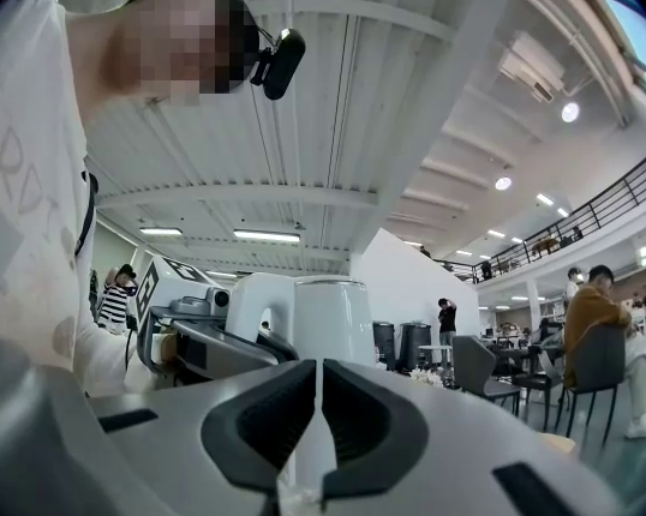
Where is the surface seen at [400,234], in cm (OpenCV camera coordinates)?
(333.5, -103.3, 751.0)

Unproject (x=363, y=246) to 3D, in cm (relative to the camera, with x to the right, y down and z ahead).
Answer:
(77.3, -22.3, 345.0)

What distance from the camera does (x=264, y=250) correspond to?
4.068 metres

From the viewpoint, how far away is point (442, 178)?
5.315 m

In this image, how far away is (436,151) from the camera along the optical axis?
14.686 ft

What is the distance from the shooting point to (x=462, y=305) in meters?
4.173

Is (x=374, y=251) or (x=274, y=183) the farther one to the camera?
(x=374, y=251)

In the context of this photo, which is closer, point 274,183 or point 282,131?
point 282,131

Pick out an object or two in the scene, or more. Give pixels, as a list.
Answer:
- kettle (328, 312)

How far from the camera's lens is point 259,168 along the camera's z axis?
2097 millimetres

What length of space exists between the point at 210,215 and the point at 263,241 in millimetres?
1306

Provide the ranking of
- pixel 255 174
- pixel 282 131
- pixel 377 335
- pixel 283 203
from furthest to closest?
1. pixel 377 335
2. pixel 283 203
3. pixel 255 174
4. pixel 282 131

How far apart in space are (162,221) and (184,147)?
8.117 ft

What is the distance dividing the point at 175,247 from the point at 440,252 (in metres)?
10.119

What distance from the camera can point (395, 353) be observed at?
134.96 inches

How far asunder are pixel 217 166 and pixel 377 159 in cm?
196.0

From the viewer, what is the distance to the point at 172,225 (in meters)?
3.354

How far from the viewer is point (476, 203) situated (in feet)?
19.168
